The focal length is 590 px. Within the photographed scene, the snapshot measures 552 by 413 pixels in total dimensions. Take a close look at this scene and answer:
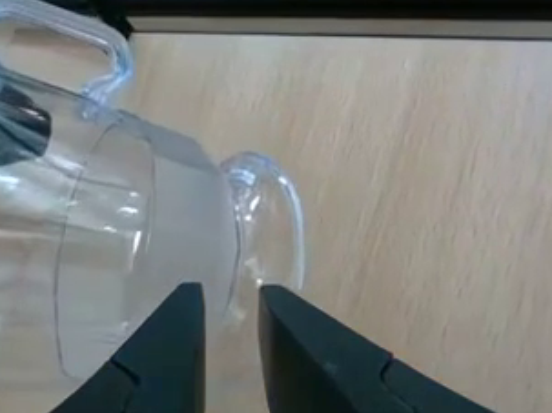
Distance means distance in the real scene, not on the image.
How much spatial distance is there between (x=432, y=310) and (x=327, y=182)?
2.08 inches

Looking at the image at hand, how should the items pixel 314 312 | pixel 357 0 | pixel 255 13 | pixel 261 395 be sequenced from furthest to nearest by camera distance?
1. pixel 255 13
2. pixel 357 0
3. pixel 261 395
4. pixel 314 312

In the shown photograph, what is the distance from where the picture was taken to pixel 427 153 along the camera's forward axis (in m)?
0.19

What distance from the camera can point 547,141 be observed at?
0.18m

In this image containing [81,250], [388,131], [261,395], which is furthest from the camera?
[388,131]

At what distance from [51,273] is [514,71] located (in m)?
0.15

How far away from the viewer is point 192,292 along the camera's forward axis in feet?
0.33

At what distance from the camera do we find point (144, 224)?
0.14 meters

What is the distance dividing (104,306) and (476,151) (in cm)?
12.0

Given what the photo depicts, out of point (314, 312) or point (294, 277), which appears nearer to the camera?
point (314, 312)

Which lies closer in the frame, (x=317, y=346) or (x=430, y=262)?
(x=317, y=346)

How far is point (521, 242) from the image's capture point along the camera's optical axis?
0.572 feet

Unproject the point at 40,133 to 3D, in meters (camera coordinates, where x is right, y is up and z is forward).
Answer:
(-0.057, 0.018, 0.137)

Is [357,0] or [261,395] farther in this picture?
[357,0]

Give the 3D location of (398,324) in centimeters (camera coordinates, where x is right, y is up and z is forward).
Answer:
(3.4, -3.3, 17.5)

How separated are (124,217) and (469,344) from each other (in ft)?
0.32

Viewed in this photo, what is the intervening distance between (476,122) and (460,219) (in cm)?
3.3

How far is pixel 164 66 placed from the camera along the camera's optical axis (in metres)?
0.25

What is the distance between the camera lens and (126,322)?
0.14 m

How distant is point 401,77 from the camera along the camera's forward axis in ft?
0.68

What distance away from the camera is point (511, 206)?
0.588ft

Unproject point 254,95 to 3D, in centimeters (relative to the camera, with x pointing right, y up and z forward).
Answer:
(-0.9, 4.2, 22.5)
